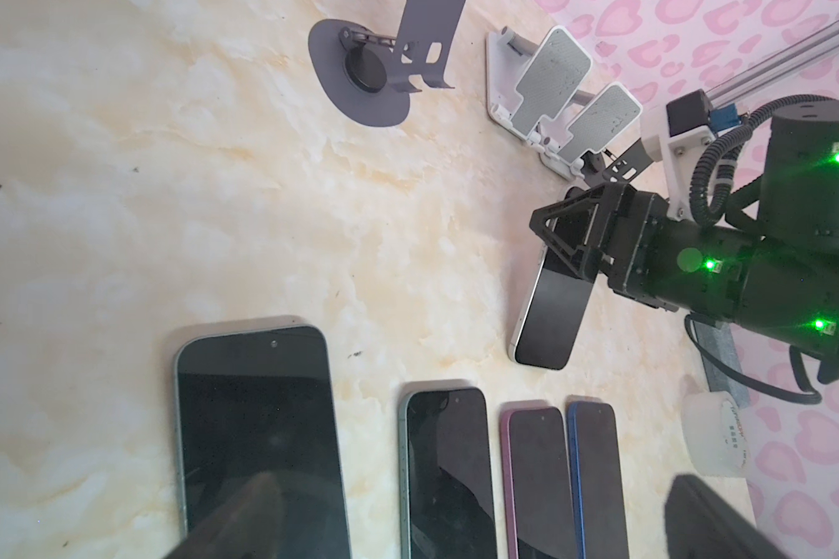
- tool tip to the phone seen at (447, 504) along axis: 10.7 centimetres
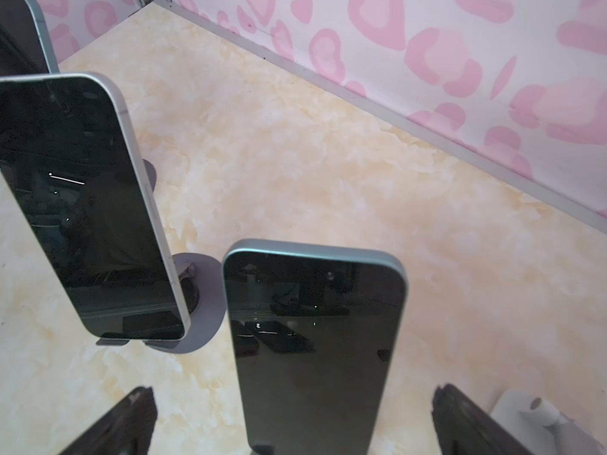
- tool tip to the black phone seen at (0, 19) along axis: 17.0 centimetres
